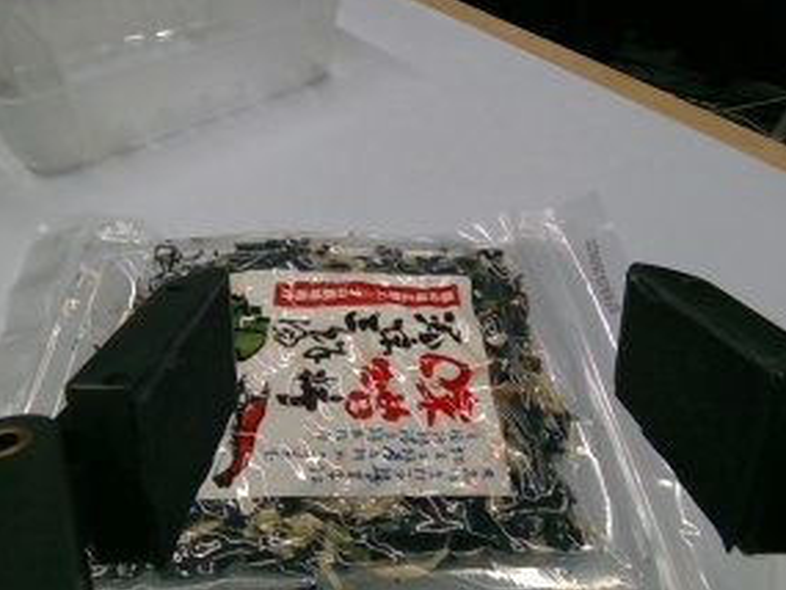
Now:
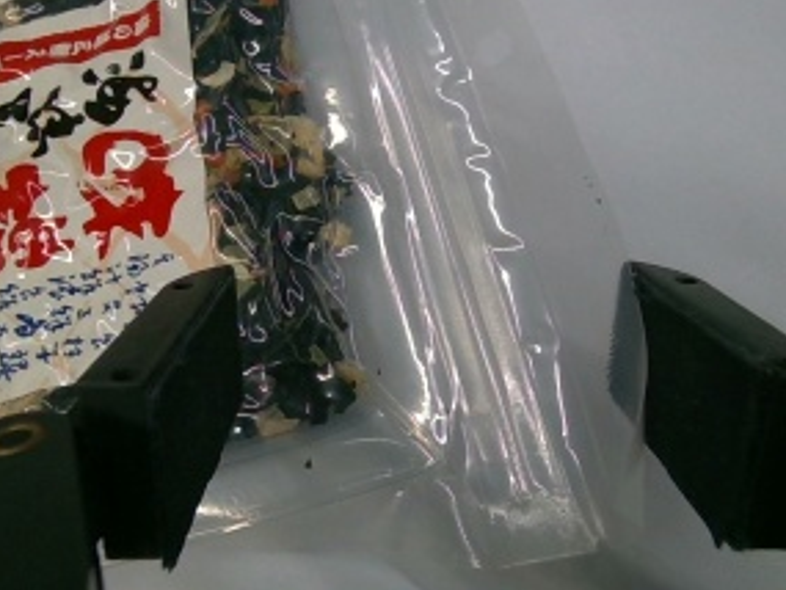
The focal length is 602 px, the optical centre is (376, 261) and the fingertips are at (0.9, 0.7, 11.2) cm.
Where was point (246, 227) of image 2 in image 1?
[519, 430]
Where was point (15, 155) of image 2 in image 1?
[373, 351]
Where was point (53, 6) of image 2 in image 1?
[383, 266]
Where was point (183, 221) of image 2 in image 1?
[479, 417]
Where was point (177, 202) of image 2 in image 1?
[475, 405]
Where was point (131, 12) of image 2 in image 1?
[437, 286]
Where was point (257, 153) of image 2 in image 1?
[521, 389]
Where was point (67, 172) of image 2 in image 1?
[407, 370]
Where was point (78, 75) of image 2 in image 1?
[411, 315]
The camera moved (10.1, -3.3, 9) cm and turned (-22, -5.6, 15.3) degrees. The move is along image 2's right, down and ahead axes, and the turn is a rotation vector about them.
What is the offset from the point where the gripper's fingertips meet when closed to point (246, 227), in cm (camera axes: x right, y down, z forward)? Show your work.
Same point in image 1: (519, 430)
Lens distortion: small
Corrected for the turn = (519, 430) rotated by (22, 5.6, -15.3) degrees = (589, 146)
Parallax in x = 589 - 246 = 343 px
Pixels from centre = 589 - 376 = 213 px
Depth = (focal length * move right - pixels from centre * move ahead) / parallax = (602 * 10.1 - 213 * 9) / 343 = (6080.2 - 1917) / 343 = 4163.2 / 343 = 12.1 cm
Right of the camera = (x - centre x) * depth / focal length = (246 - 376) * 12.1 / 602 = -2.6 cm
Down from the camera = (y - centre y) * depth / focal length = (227 - 261) * 12.1 / 602 = -0.7 cm
From the fingertips = (right, down, depth) - fingertips = (-2.6, -0.7, 12.1) - (0.9, 0.7, 11.2) = (-3.5, -1.4, 0.9) cm
Between the fingers? maybe
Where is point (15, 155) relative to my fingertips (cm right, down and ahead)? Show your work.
Same point in image 1: (373, 351)
Lens distortion: small
Corrected for the turn = (373, 351) rotated by (22, 5.6, -15.3) degrees = (425, 108)
Parallax in x = 425 - 15 = 410 px
Pixels from centre = 425 - 376 = 49 px
Depth = (focal length * move right - pixels from centre * move ahead) / parallax = (602 * 10.1 - 49 * 9) / 410 = (6080.2 - 441) / 410 = 5639.2 / 410 = 13.8 cm
Right of the camera = (x - centre x) * depth / focal length = (15 - 376) * 13.8 / 602 = -8.3 cm
Down from the camera = (y - centre y) * depth / focal length = (155 - 261) * 13.8 / 602 = -2.4 cm
From the fingertips = (right, down, depth) - fingertips = (-8.3, -2.4, 13.8) - (0.9, 0.7, 11.2) = (-9.2, -3.1, 2.6) cm
Between the fingers? no
